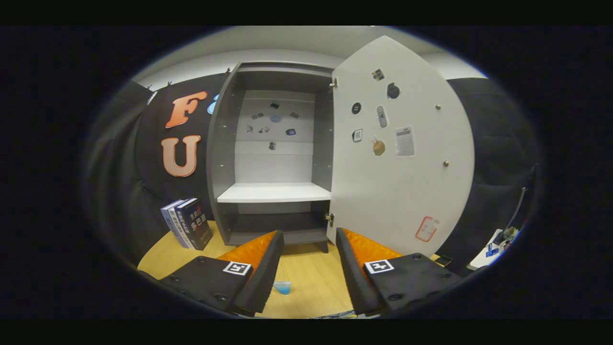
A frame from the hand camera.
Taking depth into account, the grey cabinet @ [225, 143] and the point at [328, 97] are 24.9 centimetres apart.
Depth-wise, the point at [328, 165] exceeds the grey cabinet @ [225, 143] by 5.6 centimetres.
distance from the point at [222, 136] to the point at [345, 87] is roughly 24.3 centimetres
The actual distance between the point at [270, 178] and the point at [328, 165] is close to 14.6 centimetres.
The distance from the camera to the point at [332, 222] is 29.6 centimetres.
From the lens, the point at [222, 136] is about 23.8 centimetres away.
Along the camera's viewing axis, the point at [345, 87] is 23.7 centimetres out.
